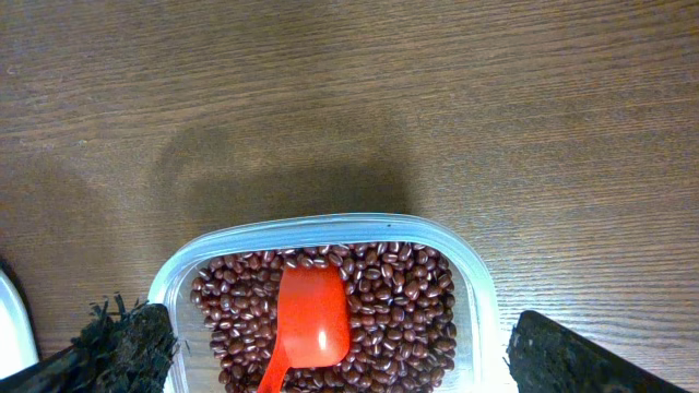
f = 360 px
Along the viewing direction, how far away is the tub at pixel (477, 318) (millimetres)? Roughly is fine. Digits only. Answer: 152
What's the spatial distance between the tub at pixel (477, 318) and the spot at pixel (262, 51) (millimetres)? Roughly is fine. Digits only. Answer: 194
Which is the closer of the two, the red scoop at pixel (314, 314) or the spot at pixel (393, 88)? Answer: red scoop at pixel (314, 314)
